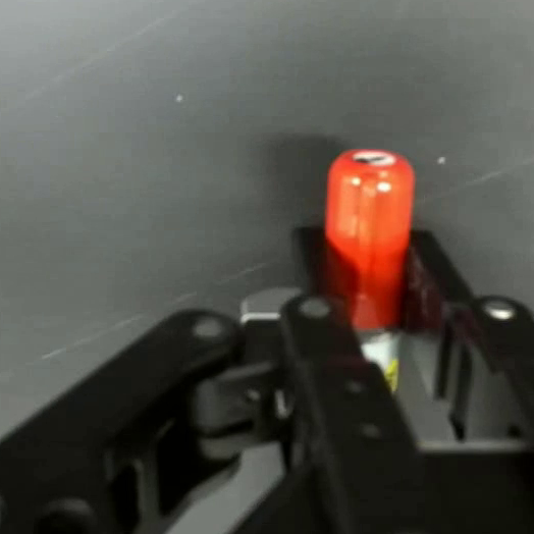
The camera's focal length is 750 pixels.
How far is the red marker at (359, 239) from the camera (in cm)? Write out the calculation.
Actual size ≈ 1.7 cm
Edge pixels: (325, 237), (409, 243)
Apparent size = sqrt((409 - 325)^2 + (243 - 237)^2) = 84 px
Distance from the camera = focal length * actual size / apparent size = 750 * 1.7 / 84 = 15.2 cm
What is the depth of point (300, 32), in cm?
16.8
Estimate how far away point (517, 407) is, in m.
0.10
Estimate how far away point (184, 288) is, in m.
0.19
